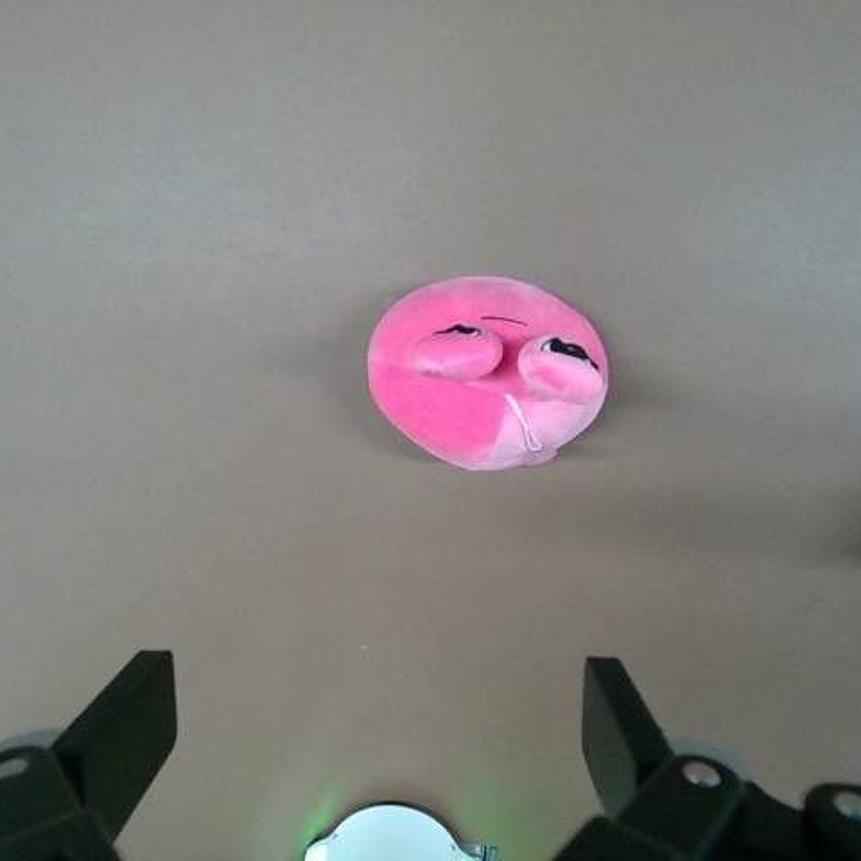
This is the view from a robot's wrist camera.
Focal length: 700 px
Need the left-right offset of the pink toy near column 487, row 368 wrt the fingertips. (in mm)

right: 50 mm

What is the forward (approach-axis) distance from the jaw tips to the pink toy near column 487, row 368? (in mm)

289 mm

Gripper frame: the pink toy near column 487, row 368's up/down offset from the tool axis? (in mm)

up: 82 mm

